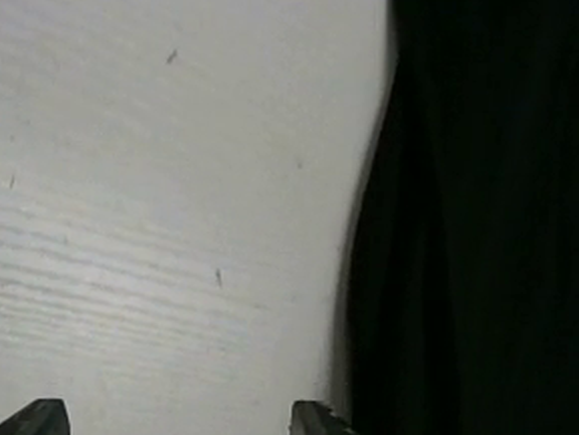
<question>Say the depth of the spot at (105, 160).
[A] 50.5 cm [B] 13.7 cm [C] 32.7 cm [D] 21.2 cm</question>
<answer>[D]</answer>
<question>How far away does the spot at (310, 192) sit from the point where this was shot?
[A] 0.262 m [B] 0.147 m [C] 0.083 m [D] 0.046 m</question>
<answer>[A]</answer>
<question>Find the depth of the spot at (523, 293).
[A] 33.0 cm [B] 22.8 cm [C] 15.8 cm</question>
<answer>[A]</answer>
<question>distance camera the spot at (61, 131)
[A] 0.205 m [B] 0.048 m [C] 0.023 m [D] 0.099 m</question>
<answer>[A]</answer>
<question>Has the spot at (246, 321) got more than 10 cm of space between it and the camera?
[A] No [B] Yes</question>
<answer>[B]</answer>
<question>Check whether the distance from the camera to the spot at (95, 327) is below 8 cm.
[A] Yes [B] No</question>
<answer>[B]</answer>
